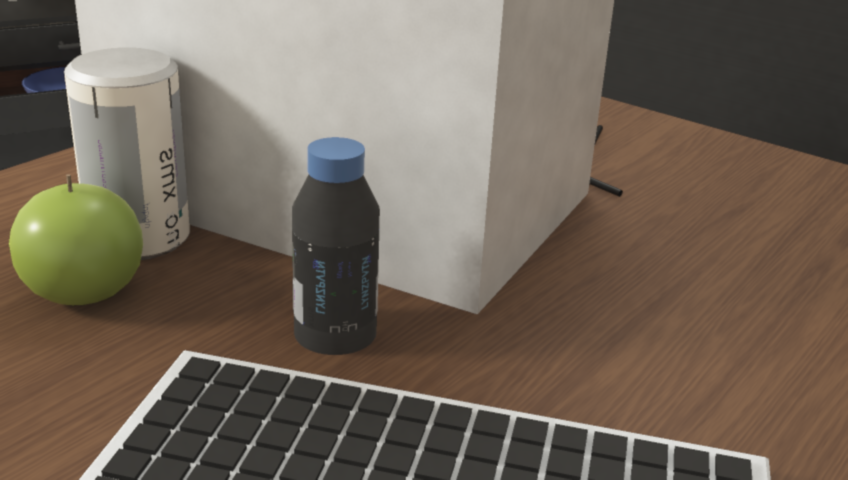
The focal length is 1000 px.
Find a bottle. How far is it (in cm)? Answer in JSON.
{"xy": [335, 251], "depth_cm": 52.3}
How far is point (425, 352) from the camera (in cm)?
56.1
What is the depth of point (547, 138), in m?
0.633
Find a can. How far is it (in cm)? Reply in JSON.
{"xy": [132, 137], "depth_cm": 59.4}
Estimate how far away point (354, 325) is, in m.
0.549
